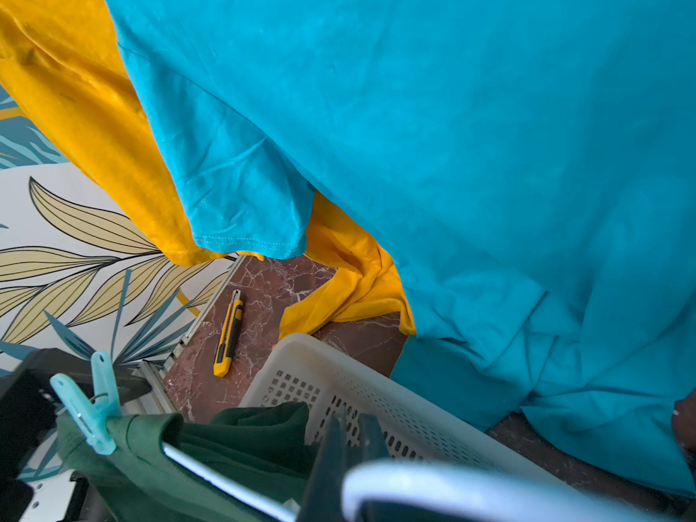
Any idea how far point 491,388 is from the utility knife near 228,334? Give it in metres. 0.450 metres
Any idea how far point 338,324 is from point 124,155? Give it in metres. 0.338 metres
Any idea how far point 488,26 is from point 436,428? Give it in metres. 0.279 metres
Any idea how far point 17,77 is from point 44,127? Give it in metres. 0.033 metres
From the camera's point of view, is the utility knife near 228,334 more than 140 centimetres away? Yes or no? No
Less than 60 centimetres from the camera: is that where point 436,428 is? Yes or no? Yes
